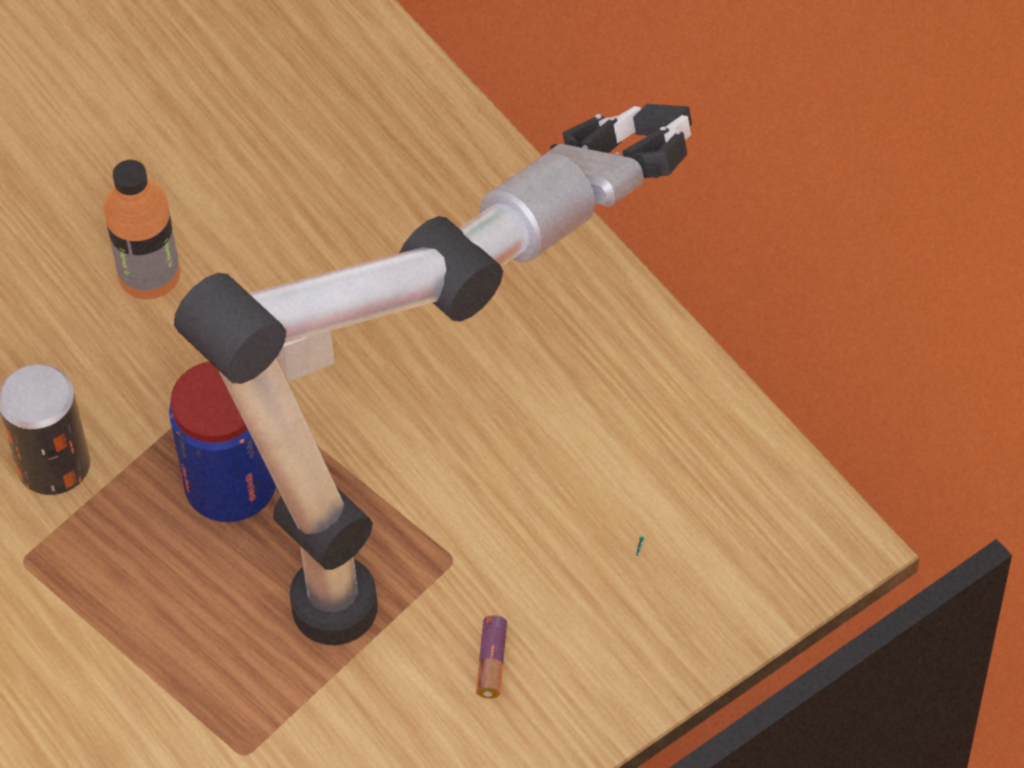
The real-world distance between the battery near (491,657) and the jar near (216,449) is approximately 0.3 m.
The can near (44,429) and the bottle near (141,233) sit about 0.2 m from each other.
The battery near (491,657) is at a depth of 2.9 m.
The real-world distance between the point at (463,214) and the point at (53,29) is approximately 0.5 m.
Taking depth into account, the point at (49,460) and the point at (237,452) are 0.2 m apart.
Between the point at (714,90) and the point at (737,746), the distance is 1.5 m.
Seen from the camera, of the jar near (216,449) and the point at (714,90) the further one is the point at (714,90).
